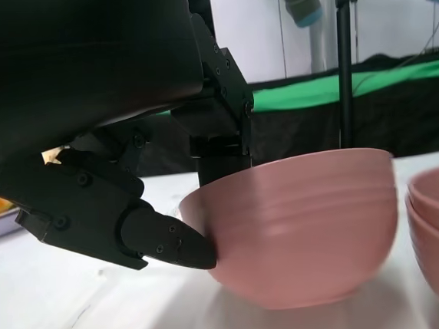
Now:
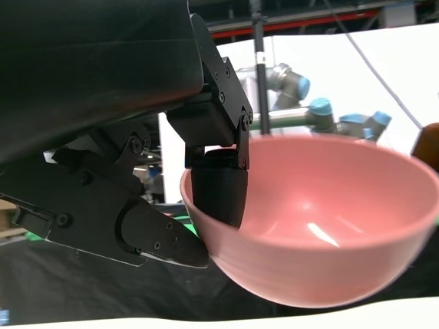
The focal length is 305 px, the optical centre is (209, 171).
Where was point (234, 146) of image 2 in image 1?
moved
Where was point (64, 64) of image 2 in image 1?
on the gripper
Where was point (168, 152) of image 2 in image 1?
[221, 30]
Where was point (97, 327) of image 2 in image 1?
[169, 178]
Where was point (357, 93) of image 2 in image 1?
out of view
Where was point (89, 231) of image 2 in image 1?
on the gripper
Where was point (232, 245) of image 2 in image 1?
moved
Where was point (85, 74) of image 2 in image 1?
on the gripper
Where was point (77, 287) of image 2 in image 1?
[148, 156]
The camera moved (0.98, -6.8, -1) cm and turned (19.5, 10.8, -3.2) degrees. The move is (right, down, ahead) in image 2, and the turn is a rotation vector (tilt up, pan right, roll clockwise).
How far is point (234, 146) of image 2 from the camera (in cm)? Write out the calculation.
Same point in image 1: it moved, so can't triangulate
Estimated depth ≈ 13.1 cm
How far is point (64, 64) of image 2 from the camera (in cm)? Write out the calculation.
Same point in image 1: it moves with the camera, so can't triangulate
Estimated depth ≈ 5.7 cm
